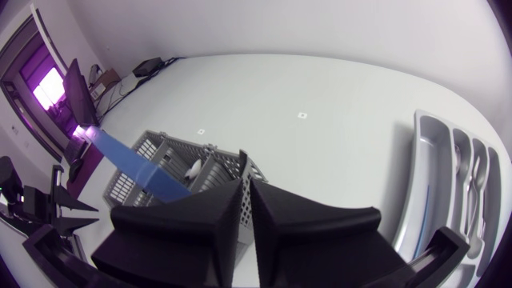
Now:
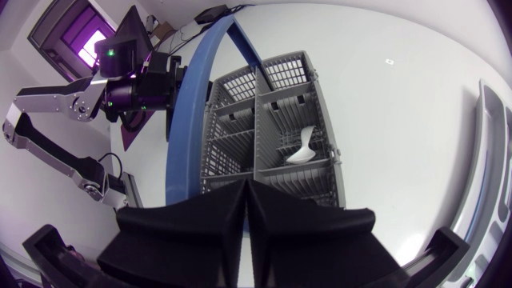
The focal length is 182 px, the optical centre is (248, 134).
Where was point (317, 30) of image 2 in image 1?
[232, 87]
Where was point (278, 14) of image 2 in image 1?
[202, 69]
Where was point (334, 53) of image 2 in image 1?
[244, 114]
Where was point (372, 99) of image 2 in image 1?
[276, 164]
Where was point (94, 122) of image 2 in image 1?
[47, 169]
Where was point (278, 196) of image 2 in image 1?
on the gripper
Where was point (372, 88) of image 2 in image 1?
[277, 151]
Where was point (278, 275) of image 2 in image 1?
on the gripper
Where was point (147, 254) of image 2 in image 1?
on the gripper
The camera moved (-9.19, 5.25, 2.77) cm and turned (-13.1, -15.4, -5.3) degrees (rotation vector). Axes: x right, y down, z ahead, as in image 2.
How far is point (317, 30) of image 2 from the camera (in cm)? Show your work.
In image 1: (232, 87)
Lens distortion: too large to triangulate
Depth ~ 43.3 cm
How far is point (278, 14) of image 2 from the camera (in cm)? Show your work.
In image 1: (202, 69)
Lens distortion: too large to triangulate
Depth ~ 59.0 cm
